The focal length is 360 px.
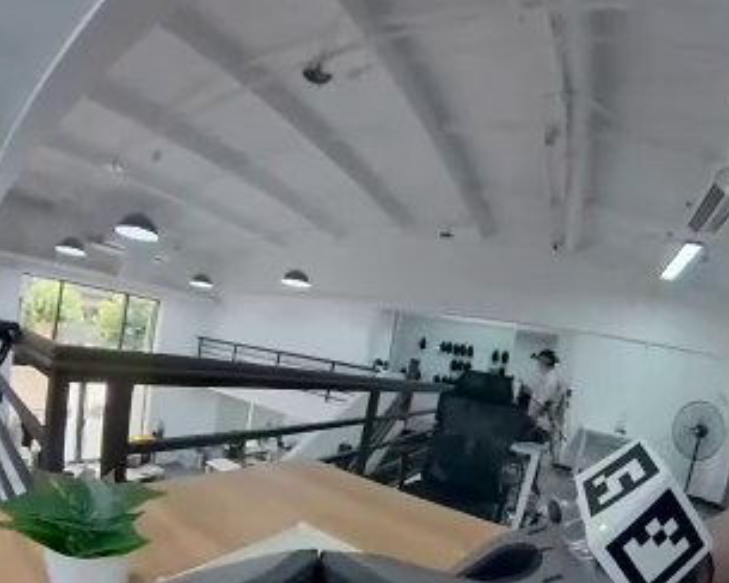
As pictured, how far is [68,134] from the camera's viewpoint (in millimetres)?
3899

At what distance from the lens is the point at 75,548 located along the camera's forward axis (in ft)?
0.744

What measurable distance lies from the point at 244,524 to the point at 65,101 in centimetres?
216.5

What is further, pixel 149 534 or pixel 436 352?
pixel 436 352

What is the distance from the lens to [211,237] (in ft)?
21.807

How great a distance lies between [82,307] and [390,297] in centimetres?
509.2

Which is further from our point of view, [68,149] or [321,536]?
[68,149]

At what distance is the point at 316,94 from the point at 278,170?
1.670m

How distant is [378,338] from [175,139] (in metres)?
3.990

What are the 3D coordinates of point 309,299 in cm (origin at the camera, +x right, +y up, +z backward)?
(-94.9, -12.9, -629.1)

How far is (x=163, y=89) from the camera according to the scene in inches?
139.85

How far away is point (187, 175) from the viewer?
5.119 m

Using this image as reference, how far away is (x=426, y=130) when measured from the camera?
370.8 centimetres

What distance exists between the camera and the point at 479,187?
4.939 meters

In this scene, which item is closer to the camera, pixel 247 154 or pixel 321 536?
pixel 321 536

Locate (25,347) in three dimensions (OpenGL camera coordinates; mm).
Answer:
(-874, -98, -701)

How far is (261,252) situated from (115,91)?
12.172 ft

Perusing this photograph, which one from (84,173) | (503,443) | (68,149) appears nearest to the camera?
(503,443)

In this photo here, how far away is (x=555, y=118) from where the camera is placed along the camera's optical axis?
2.977m

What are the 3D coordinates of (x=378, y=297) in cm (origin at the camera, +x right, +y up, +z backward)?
(23.7, -9.1, -601.0)

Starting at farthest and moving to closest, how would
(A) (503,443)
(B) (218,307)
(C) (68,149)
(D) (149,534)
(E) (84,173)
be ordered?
1. (B) (218,307)
2. (E) (84,173)
3. (C) (68,149)
4. (A) (503,443)
5. (D) (149,534)

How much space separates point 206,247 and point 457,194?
4.579 meters

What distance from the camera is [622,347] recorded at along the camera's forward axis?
15.684ft
